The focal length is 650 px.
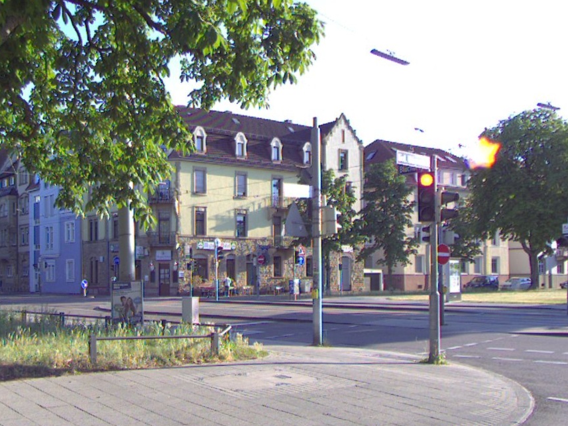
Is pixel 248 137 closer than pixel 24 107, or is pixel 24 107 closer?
pixel 24 107

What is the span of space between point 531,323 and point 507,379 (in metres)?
8.81

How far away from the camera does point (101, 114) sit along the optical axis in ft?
38.4

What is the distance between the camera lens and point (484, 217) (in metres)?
64.5

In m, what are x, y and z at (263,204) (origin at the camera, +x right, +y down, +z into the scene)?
(-2.07, -0.74, 61.84)

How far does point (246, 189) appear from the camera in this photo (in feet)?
199

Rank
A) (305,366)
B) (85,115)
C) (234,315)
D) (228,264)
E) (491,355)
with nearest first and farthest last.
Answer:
(305,366)
(85,115)
(491,355)
(234,315)
(228,264)

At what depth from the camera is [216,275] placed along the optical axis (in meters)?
57.5

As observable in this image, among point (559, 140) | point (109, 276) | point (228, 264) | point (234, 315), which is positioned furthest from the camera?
point (559, 140)

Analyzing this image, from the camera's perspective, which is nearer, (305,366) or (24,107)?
(305,366)

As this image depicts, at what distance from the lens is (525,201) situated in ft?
204

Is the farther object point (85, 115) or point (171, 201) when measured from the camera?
point (171, 201)

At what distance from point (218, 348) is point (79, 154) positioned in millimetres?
4308

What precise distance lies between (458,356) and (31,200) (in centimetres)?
6781

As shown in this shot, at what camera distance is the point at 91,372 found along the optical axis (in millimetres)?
7910

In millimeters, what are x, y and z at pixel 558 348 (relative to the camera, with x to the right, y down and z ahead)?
(5088, 2504, 13435)

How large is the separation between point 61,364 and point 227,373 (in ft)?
7.12

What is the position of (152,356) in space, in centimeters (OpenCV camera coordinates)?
(-186, 197, 903)

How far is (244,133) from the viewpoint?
62.4 meters

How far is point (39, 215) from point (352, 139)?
34679mm

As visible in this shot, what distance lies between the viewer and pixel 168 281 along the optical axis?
54.5 metres

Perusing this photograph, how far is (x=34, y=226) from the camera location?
71005mm

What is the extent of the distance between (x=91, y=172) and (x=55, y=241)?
58.8 metres
